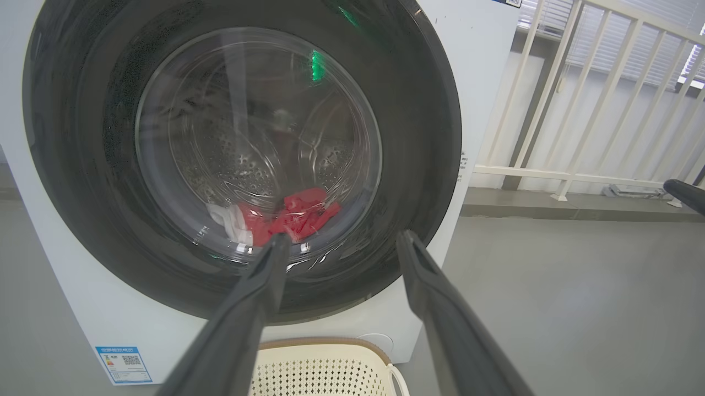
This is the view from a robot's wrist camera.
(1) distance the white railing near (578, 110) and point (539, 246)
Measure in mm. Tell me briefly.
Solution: Best guess: 837 mm.
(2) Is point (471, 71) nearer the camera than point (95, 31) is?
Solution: No.
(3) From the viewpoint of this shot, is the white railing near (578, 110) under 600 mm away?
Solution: No.
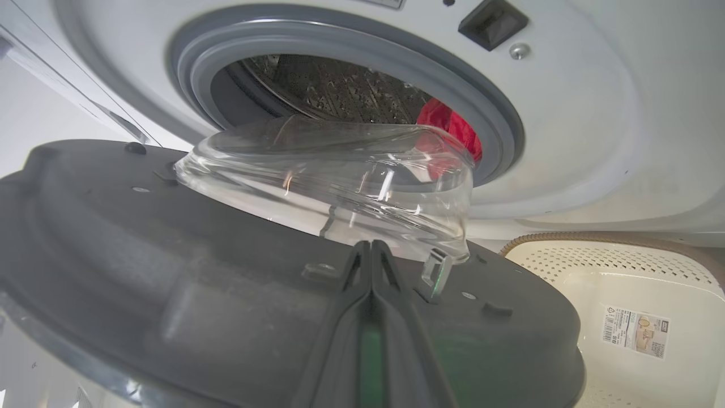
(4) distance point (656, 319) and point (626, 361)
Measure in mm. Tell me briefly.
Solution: Best guess: 75 mm.
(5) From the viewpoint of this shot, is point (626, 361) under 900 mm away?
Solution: Yes.
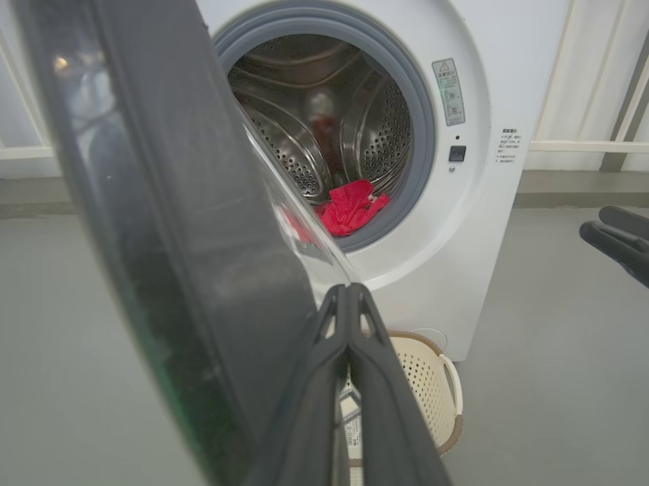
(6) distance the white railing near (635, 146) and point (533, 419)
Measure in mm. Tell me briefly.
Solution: Best guess: 1461 mm.
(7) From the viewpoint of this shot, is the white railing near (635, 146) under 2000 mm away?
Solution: Yes.
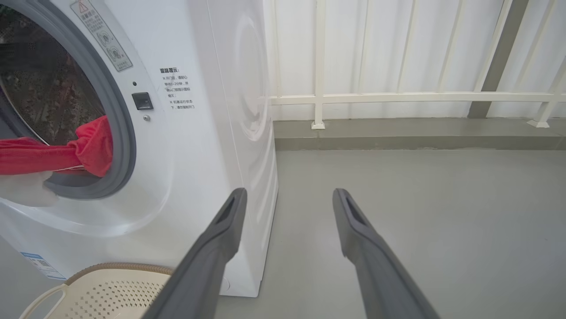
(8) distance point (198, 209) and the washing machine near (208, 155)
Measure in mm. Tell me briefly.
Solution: Best guess: 107 mm.
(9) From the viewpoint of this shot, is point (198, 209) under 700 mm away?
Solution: Yes.
